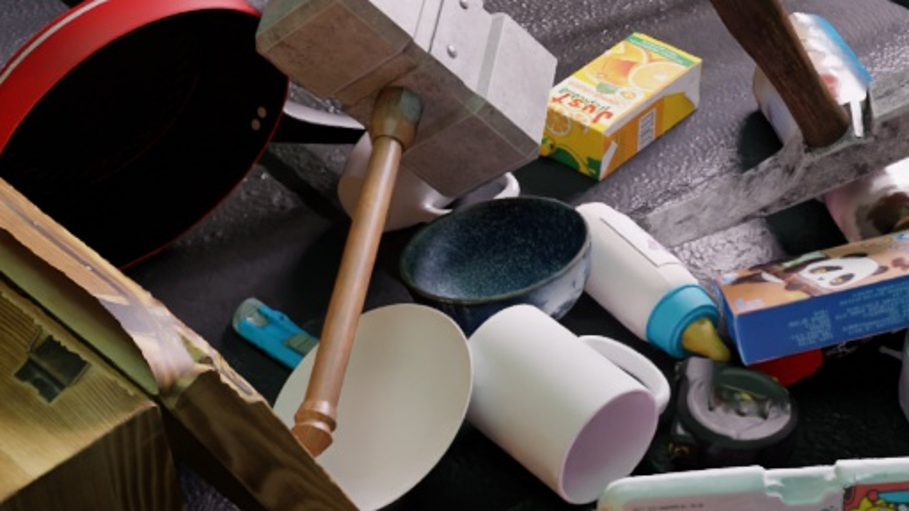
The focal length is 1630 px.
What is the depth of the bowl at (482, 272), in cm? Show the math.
Endpoints: (399, 264), (588, 264)
Real span ≈ 11.2 cm
Span in the image = 588 - 399 = 189 px
Depth = focal length × real span / span in the image = 1630 × 11.2 / 189 = 96.6 cm
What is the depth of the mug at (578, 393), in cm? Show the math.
Endpoints: (478, 327), (641, 460)
Real span ≈ 11.7 cm
Span in the image = √((641 - 478)² + (460 - 327)²) = 210 px
Depth = focal length × real span / span in the image = 1630 × 11.7 / 210 = 90.8 cm
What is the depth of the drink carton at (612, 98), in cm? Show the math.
Endpoints: (545, 157), (687, 52)
Real span ≈ 12.3 cm
Span in the image = √((687 - 545)² + (157 - 52)²) = 177 px
Depth = focal length × real span / span in the image = 1630 × 12.3 / 177 = 113.3 cm
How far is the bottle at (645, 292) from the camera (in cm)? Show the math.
Endpoints: (585, 221), (730, 351)
Real span ≈ 11.7 cm
Span in the image = √((730 - 585)² + (351 - 221)²) = 195 px
Depth = focal length × real span / span in the image = 1630 × 11.7 / 195 = 97.8 cm
